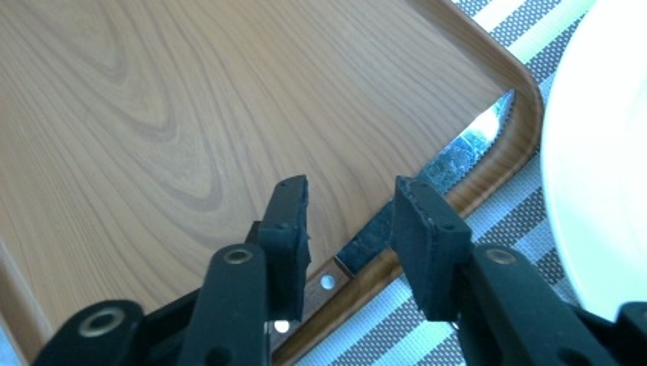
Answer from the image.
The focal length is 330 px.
[request] In this photo, does the point at 269,130 lie less than 3 in from the point the shot was taken from? Yes or no?
[reply] No
[request] What's the distance from my viewpoint to the point at 222,104? Round it. Answer in a sentence.
[reply] The point at 222,104 is at a depth of 7 in.
[request] Tell me the distance from the viewpoint to the point at 400,278. Round it. Answer in a sentence.
[reply] The depth of the point at 400,278 is 6 in.
[request] How far is the point at 133,170 from me, looking through this camera? Round it. Answer in a sentence.
[reply] The depth of the point at 133,170 is 7 in.
[request] Camera-to-point at 92,249 range? Round it. Answer in a sentence.
[reply] In this image, the depth of the point at 92,249 is roughly 7 in.
[request] I'd like the distance from the camera to the point at 247,209. Round it. Answer in a sentence.
[reply] The scene depth at the point at 247,209 is 6 in.
[request] How far into the scene is the point at 226,215, counting from the camera? Round it. Answer in a sentence.
[reply] Measured from the camera, the point at 226,215 is 6 in away.
